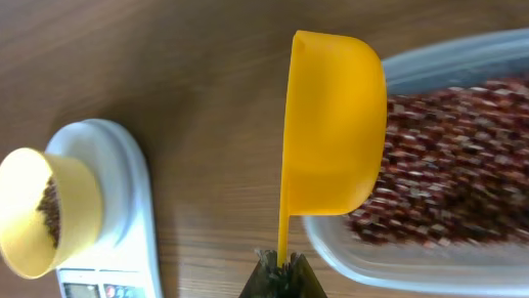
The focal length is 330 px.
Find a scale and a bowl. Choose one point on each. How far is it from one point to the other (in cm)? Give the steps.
Scale: pixel (117, 270), depth ≈ 33.8 cm
Bowl: pixel (33, 214), depth ≈ 35.0 cm
Difference in the image plane ≈ 11.1 cm
Depth difference = 35.0 - 33.8 = 1.2 cm
Straight-line distance = √(difference in the image plane² + depth difference²) = √(11.1² + 1.2²) = 11.2 cm
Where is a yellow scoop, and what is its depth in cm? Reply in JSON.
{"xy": [332, 122], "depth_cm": 10.0}
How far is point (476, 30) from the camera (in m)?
0.220
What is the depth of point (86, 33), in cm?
40.5
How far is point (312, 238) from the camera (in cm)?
19.0
